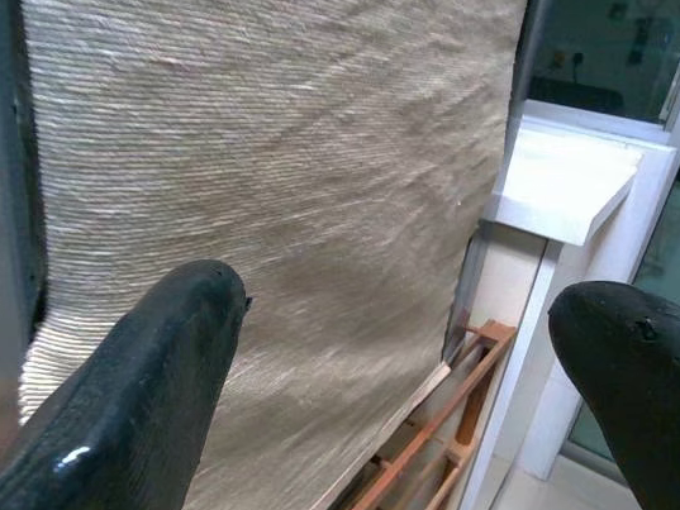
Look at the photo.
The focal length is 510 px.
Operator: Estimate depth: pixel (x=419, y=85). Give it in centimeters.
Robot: about 26.8 cm
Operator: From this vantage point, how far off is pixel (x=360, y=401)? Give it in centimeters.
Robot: about 34.6 cm
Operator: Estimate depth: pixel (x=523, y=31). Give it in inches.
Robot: about 14.9 in
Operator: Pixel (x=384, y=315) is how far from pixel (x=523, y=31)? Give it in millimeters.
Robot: about 241 mm
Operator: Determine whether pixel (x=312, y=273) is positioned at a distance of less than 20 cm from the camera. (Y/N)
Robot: N
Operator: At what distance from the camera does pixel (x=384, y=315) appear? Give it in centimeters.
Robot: about 33.3 cm
